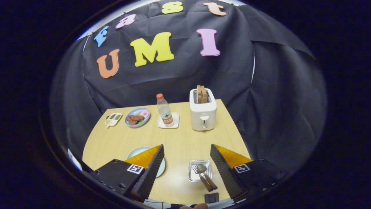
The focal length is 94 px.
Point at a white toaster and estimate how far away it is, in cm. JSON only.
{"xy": [203, 111], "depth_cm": 39.7}
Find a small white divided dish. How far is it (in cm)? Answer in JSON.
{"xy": [113, 118], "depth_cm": 58.5}
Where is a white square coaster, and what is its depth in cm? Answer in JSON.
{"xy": [175, 120], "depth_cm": 57.0}
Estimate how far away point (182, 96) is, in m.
0.847
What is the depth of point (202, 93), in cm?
48.8
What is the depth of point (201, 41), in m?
0.551
